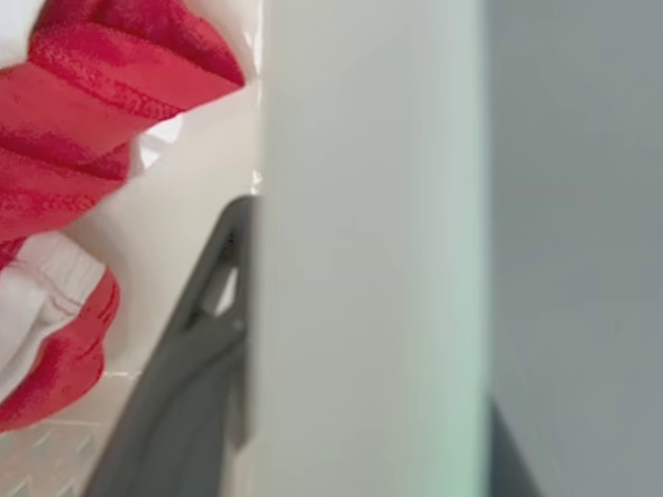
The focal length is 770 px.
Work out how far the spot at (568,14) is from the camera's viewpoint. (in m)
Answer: 0.255 meters
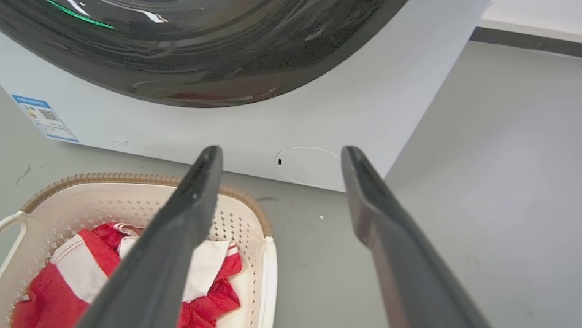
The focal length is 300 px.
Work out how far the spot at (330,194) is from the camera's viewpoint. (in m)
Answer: 0.562 meters
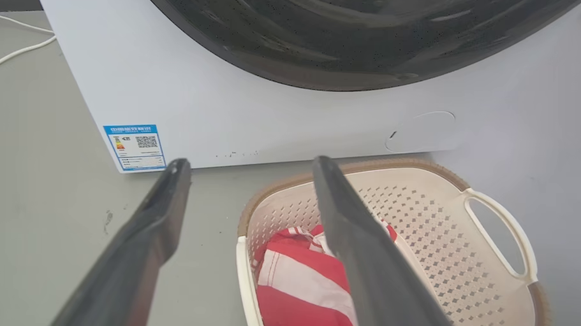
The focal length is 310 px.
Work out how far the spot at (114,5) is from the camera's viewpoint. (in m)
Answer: 0.271 meters
